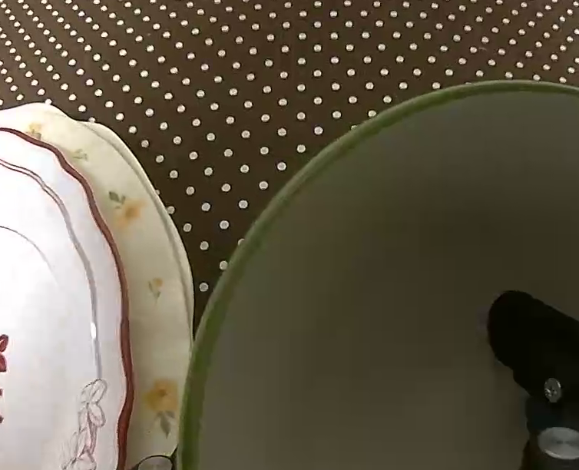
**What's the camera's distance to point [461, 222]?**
9.3 centimetres

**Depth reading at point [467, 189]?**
8.8 centimetres

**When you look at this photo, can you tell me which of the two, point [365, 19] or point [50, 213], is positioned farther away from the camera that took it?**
point [365, 19]

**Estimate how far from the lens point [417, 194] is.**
8.6 centimetres

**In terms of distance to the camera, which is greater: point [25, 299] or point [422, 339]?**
point [25, 299]

